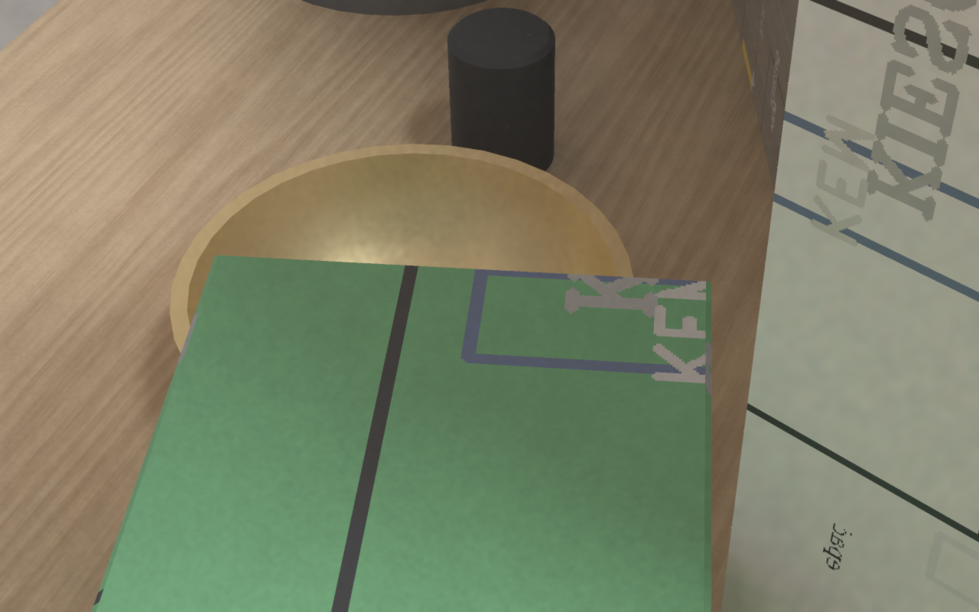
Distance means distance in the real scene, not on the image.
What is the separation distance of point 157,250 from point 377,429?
15.6 cm

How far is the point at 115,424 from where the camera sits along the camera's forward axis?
0.966 ft

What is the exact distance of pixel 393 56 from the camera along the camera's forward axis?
38.0 cm

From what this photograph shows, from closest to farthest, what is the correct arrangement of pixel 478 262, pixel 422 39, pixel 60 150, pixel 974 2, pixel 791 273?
pixel 974 2 < pixel 791 273 < pixel 478 262 < pixel 60 150 < pixel 422 39

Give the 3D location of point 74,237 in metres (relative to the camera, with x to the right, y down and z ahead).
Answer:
(-0.085, -0.014, 0.334)

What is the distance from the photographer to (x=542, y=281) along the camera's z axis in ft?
0.671

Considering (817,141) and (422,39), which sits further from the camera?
(422,39)

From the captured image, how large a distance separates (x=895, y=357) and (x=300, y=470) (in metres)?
0.071

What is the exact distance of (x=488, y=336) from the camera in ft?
0.647

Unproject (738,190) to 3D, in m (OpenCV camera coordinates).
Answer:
(0.052, -0.024, 0.341)

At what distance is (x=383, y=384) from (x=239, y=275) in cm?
2.8

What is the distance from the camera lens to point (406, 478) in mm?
181

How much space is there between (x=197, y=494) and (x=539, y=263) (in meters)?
0.138

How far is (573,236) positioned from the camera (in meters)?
0.302

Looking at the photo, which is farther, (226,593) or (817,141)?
(226,593)

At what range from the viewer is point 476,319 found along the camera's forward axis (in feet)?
0.655

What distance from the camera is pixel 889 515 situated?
15.4 centimetres
